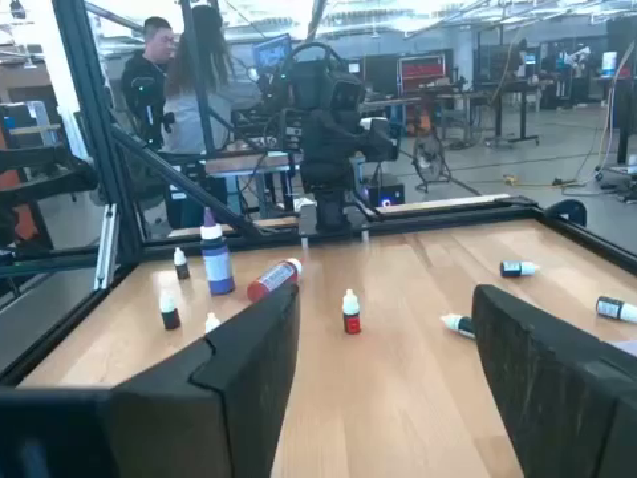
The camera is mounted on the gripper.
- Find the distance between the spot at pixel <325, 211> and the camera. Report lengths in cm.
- It's about 76.0 centimetres away.
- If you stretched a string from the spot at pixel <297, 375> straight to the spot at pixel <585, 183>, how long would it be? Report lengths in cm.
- Roughly 438.1 centimetres in a straight line.
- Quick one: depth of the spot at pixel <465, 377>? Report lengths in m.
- It's 0.375 metres away.
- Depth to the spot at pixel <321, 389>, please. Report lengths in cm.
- The spot at pixel <321, 389> sits about 38.3 centimetres away.
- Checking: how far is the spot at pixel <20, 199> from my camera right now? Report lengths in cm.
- Looks like 67.6 centimetres.
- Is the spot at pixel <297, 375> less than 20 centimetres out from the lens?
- No.
